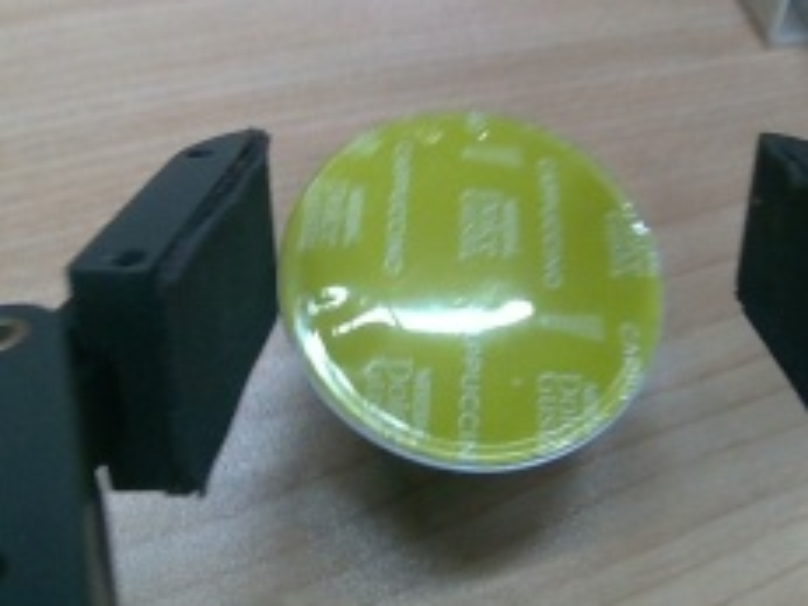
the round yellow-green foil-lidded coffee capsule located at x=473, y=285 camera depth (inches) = 4
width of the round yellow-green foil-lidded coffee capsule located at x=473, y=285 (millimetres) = 51
